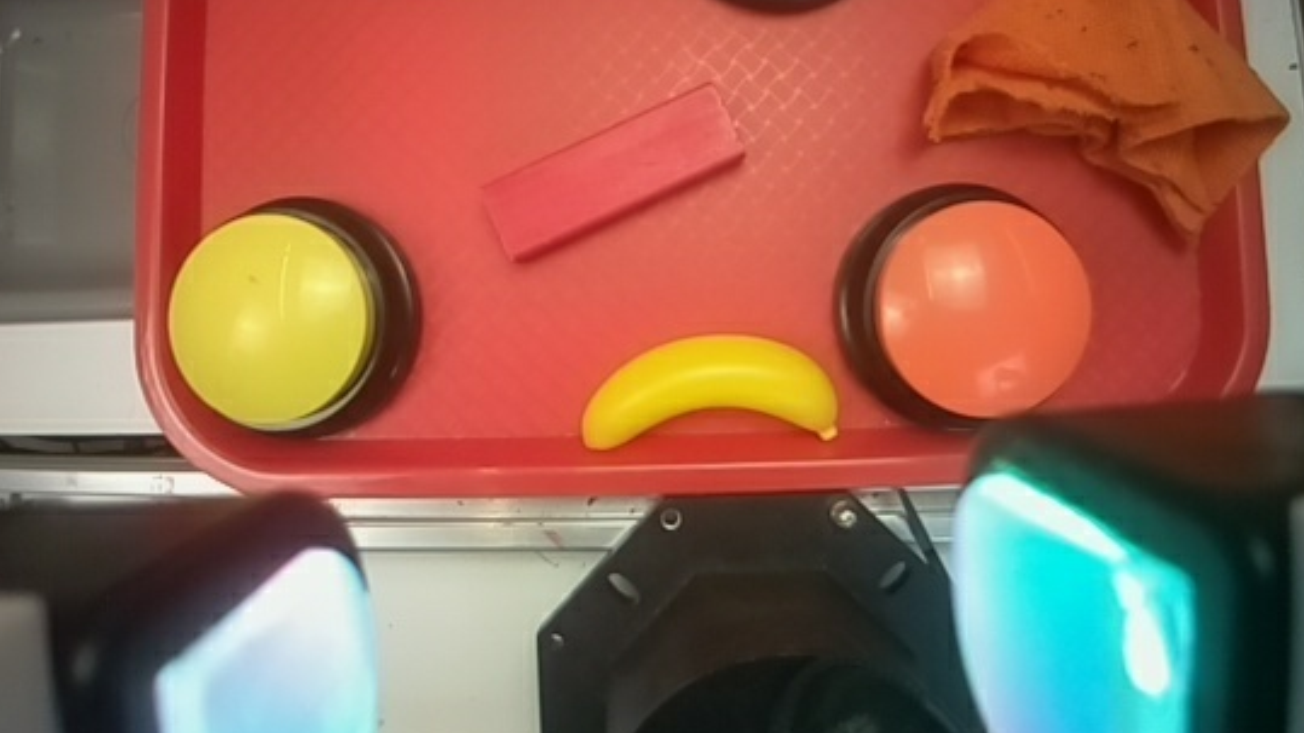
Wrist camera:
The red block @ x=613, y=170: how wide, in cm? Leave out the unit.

2.9

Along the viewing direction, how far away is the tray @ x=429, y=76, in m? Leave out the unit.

0.293

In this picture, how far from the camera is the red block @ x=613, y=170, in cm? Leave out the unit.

28.1

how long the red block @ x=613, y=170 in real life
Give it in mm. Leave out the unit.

90

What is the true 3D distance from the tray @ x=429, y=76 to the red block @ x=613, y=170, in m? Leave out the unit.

0.079

